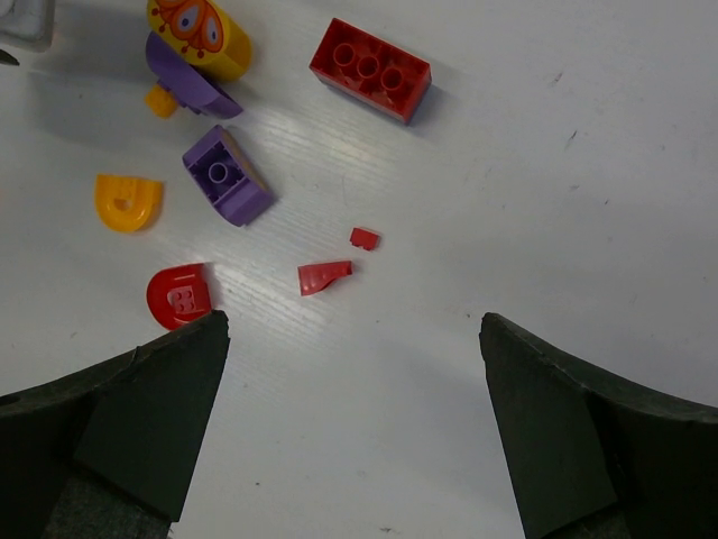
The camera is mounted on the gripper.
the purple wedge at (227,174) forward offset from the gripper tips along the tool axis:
142 mm
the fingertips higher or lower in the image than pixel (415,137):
lower
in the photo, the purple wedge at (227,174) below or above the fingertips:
above
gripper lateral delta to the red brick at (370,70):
right 6 mm
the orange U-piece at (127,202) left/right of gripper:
left
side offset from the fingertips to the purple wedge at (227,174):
left 85 mm
